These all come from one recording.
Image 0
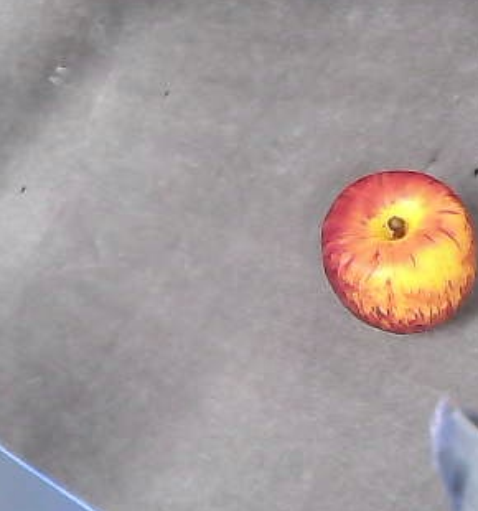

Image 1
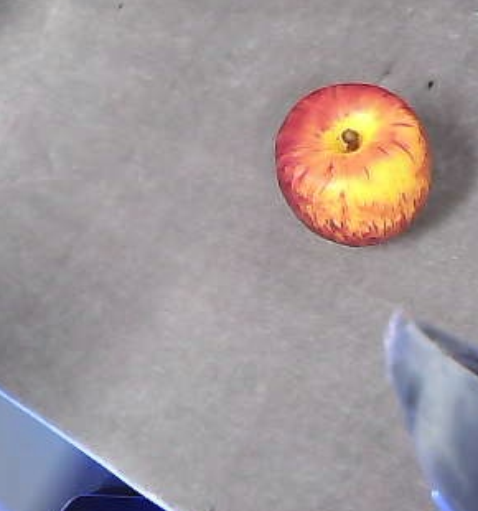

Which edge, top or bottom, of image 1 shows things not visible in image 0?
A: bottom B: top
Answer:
A: bottom
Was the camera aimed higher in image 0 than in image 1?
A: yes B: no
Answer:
A: yes
